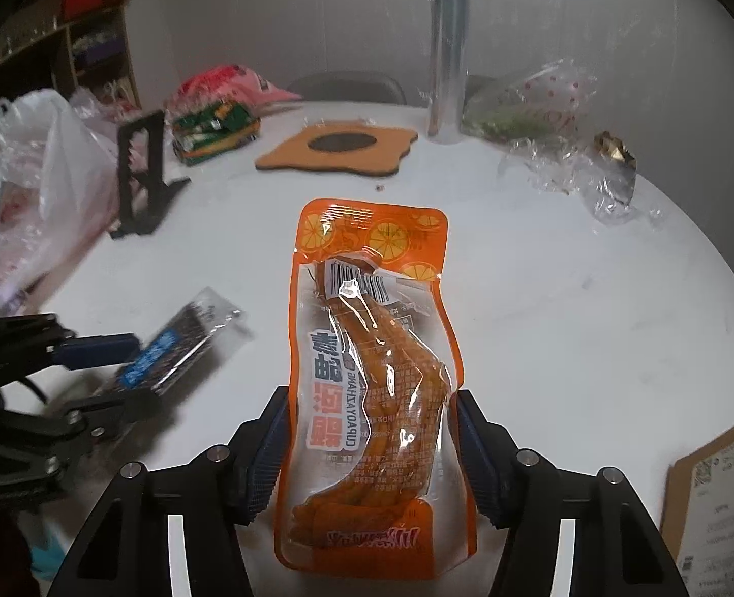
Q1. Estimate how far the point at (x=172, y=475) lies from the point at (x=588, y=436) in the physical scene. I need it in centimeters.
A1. 19.3

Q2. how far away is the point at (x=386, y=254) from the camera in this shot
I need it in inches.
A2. 5.8

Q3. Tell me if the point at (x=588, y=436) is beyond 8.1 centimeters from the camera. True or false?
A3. true

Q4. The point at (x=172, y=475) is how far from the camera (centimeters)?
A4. 6.2

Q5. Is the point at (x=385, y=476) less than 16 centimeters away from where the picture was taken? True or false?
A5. true

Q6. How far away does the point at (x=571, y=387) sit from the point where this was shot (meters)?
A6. 0.153

